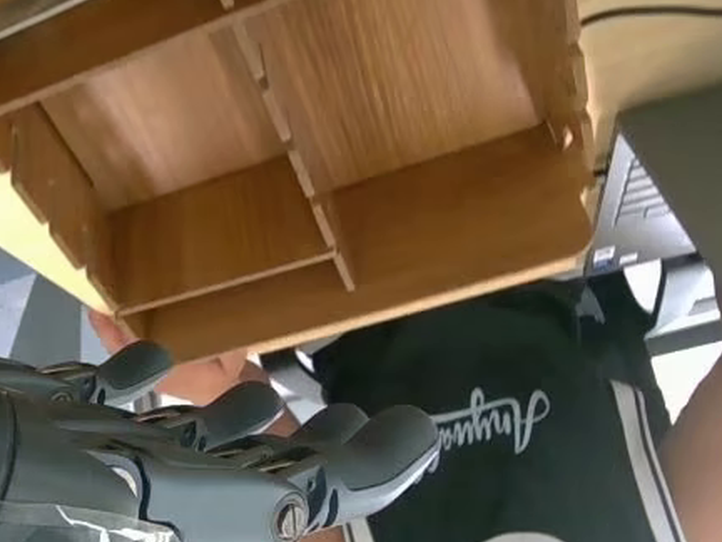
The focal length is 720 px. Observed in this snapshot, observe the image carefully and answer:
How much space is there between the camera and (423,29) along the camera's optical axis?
0.876 feet

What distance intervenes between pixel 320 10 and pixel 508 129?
0.304 feet

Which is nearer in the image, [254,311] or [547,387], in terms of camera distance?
[254,311]

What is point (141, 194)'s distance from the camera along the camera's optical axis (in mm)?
296

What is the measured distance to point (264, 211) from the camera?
0.28m

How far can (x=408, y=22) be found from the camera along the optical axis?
264mm

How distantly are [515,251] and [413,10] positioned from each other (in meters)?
0.10

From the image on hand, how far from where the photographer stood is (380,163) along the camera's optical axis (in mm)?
302

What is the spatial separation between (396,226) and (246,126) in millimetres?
72

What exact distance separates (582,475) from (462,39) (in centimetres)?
69.9

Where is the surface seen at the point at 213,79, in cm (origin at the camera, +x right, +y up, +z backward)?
(-5.6, 7.3, -26.6)

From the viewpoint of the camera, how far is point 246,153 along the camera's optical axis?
29.0 centimetres

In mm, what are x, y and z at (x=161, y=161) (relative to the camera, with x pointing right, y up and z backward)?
(-82, 45, -287)

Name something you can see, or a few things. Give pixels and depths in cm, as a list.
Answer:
- box (325, 114): 28.4 cm

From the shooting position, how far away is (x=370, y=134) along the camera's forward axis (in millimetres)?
293

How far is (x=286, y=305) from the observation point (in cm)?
29.1

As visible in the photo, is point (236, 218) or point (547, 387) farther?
point (547, 387)

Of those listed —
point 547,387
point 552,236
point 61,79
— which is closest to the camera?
point 61,79
